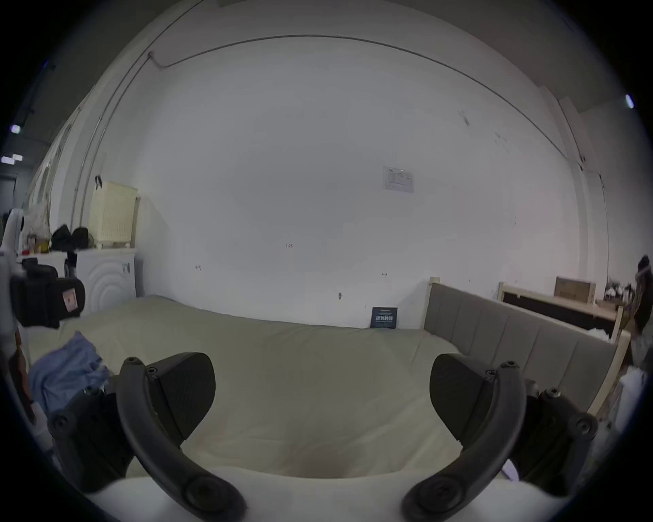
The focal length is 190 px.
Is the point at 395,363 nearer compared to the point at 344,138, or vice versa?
the point at 395,363

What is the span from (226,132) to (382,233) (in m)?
1.343

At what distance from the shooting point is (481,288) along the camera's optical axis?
4.013ft

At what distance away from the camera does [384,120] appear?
1.119 metres

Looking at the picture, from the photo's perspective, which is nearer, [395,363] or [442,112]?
[395,363]

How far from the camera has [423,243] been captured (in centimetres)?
118.4

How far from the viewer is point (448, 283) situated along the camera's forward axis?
1204 millimetres

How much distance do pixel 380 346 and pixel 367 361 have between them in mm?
179

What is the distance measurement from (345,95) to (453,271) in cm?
153.7

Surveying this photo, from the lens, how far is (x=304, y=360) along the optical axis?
0.713m

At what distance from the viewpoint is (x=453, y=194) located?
1168 mm

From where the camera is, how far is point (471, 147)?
44.83 inches

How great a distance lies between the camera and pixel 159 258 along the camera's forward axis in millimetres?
1123

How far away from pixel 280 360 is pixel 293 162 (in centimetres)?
111.7

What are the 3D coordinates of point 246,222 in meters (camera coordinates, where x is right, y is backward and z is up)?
(-0.505, -1.139, 0.247)

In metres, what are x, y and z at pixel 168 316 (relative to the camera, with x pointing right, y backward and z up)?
(-0.900, -0.830, -0.311)

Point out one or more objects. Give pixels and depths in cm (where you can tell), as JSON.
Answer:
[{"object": "bed", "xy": [301, 370], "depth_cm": 63.1}, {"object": "short-sleeved shirt", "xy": [66, 370]}]

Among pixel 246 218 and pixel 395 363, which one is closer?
pixel 395 363
